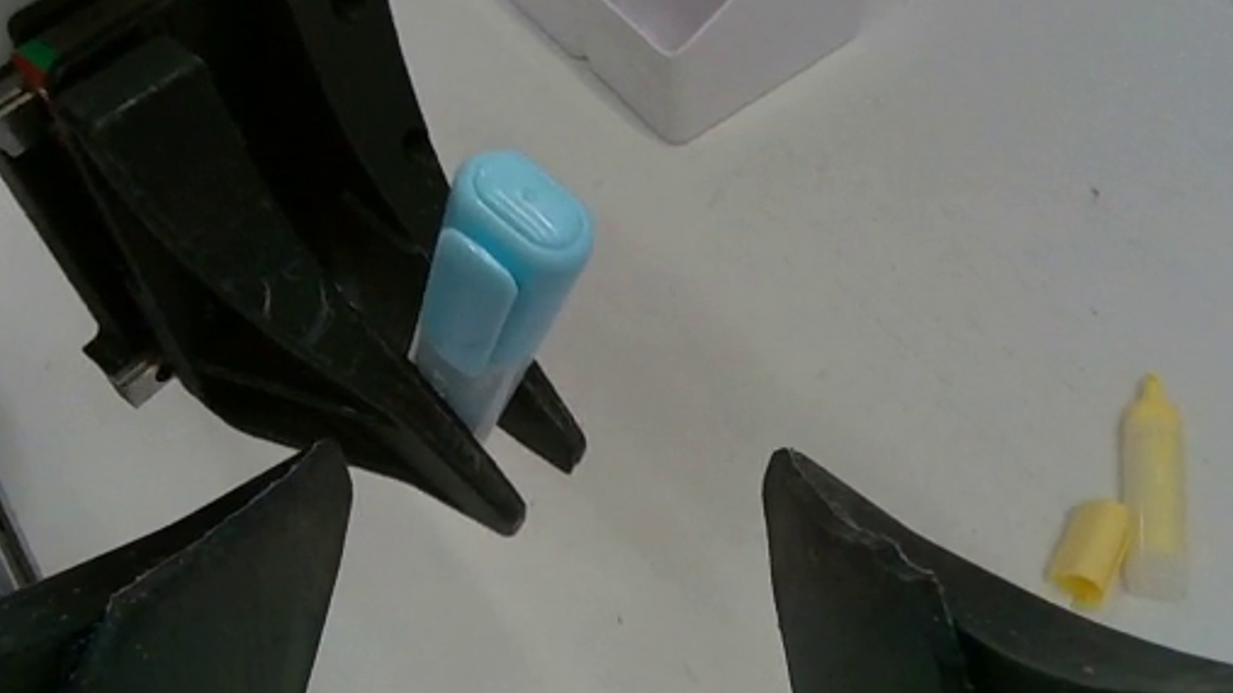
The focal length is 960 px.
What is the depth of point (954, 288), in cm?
47.3
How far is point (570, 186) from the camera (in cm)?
53.3
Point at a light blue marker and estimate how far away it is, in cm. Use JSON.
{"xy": [514, 241], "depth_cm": 14.1}
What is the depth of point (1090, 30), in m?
0.55
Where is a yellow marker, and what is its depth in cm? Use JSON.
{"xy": [1153, 424], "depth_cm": 41.3}
